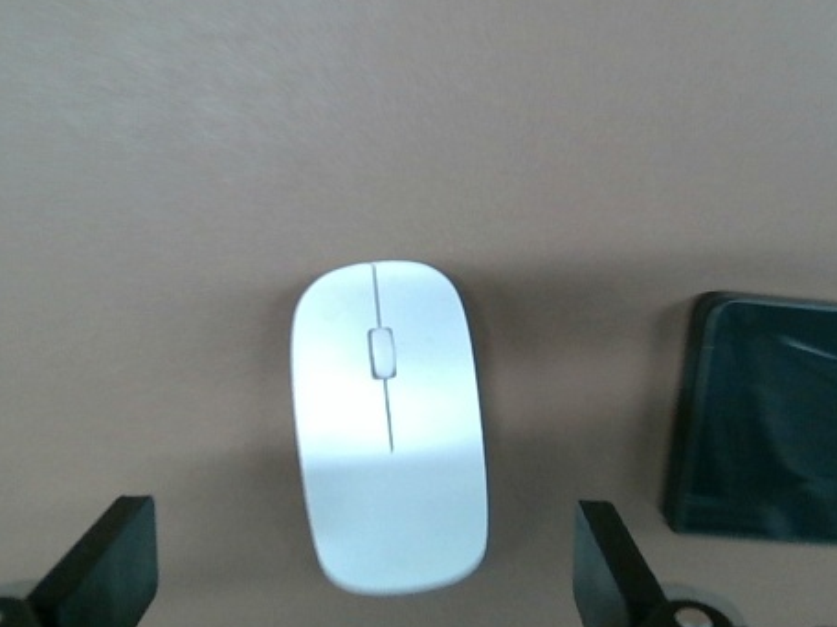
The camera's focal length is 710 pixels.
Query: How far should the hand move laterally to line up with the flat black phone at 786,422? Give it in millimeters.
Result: Roughly 124 mm to the right for the flat black phone at 786,422.
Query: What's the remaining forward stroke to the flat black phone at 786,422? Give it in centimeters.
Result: 5.2 cm.
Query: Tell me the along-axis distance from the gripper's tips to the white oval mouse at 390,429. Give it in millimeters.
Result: I'd say 43 mm.
